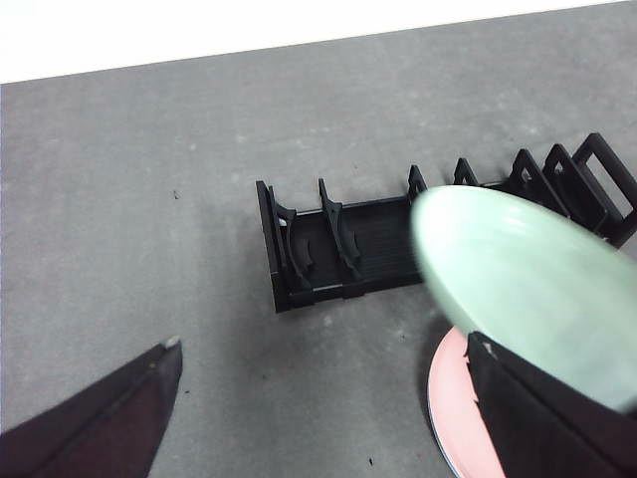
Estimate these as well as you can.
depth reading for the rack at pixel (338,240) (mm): 507
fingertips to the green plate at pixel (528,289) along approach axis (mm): 194
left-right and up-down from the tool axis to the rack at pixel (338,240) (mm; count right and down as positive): 13, 108
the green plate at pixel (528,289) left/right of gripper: right
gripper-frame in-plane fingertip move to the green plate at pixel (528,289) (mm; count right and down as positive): 147, 80
